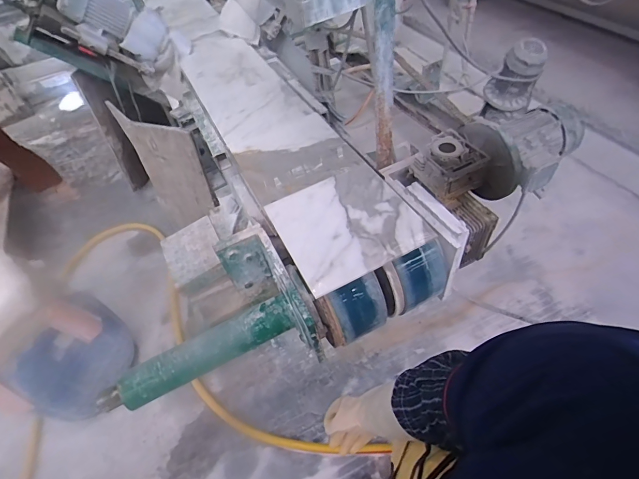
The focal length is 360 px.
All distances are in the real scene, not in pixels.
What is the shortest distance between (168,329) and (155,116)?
1019 mm

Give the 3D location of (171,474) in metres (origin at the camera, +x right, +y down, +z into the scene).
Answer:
(-0.504, 0.799, 1.230)

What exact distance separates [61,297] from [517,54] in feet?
5.975

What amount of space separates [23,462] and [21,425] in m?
0.131

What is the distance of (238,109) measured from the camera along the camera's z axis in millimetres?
1191

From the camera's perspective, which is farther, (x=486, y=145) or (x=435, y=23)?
(x=435, y=23)

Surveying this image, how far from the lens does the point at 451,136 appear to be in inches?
35.07

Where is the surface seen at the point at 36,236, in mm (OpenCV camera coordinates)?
(-1633, -16, 2081)

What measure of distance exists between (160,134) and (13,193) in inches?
51.79

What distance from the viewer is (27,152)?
196.1 centimetres

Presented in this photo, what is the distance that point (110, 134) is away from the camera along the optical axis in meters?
1.793

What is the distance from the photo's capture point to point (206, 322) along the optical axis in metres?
1.356

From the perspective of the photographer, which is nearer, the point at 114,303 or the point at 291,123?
the point at 291,123

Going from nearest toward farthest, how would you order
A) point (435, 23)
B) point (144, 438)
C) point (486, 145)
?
point (486, 145)
point (144, 438)
point (435, 23)

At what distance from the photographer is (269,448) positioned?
1234mm

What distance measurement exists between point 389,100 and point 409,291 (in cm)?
46.3

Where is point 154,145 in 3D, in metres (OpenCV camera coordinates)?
(-0.632, -0.363, 1.388)

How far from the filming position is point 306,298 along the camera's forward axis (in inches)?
31.60

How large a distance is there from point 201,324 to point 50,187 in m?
1.450

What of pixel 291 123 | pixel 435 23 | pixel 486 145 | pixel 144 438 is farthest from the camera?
pixel 435 23

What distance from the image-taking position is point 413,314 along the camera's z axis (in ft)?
4.820

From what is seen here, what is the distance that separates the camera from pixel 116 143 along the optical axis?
6.023ft

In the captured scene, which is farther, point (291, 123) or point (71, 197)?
point (71, 197)
